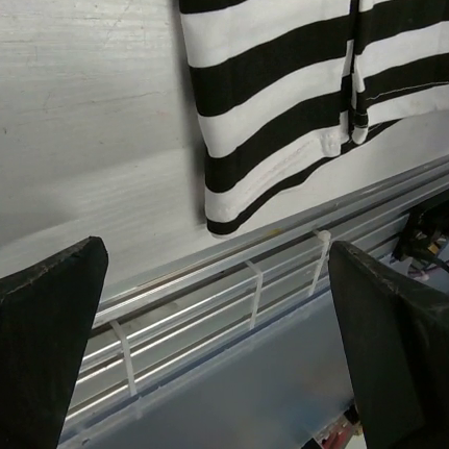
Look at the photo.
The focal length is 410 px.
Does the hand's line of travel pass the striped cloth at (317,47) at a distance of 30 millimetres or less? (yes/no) No
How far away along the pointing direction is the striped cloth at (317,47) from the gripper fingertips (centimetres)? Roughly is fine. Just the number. 9
